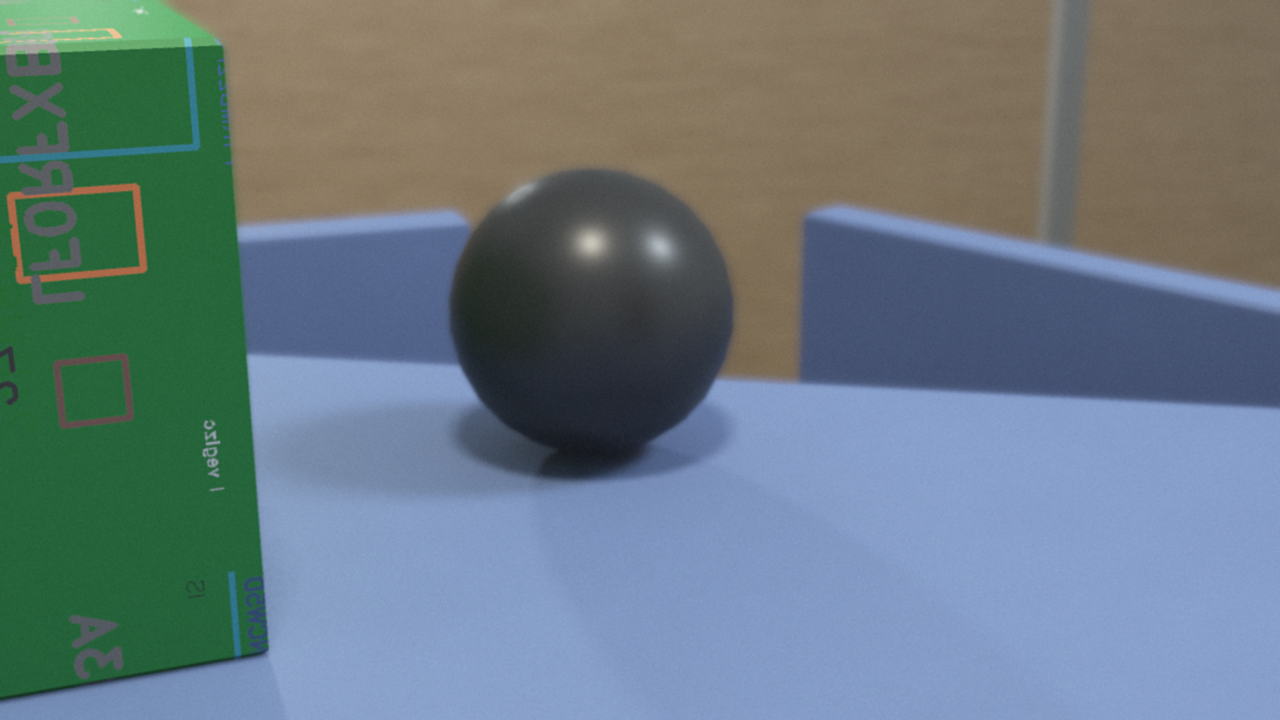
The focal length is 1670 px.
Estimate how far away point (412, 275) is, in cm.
41.2
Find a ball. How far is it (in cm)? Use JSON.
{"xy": [591, 310], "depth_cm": 22.9}
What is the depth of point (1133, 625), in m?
0.196
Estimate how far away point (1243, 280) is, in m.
4.603
